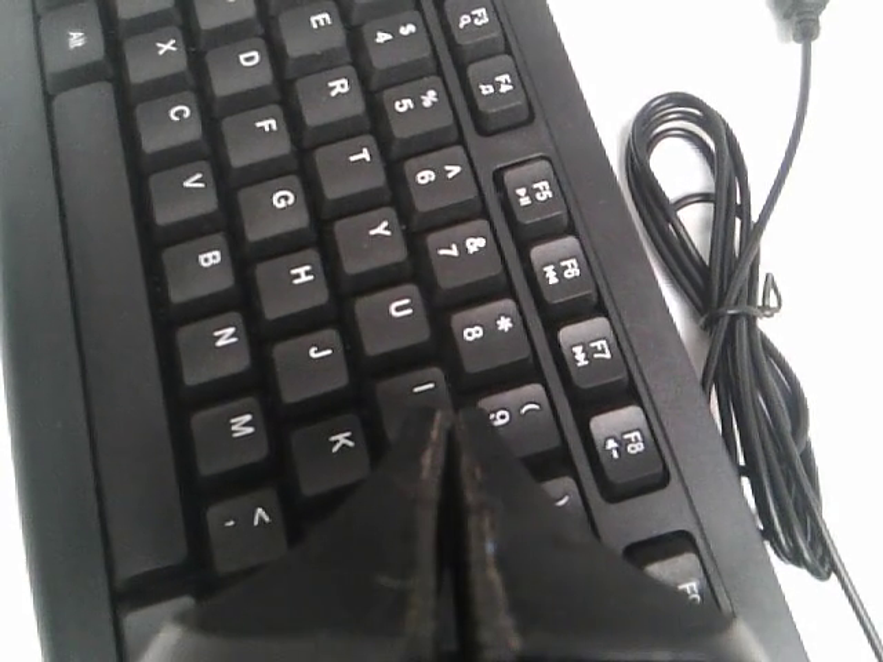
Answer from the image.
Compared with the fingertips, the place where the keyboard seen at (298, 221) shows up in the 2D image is higher.
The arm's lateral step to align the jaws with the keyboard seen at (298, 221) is 3.3 centimetres to the left.
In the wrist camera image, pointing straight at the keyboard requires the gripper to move up.
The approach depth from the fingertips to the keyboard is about 5.0 centimetres.
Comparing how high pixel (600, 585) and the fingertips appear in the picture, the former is lower.
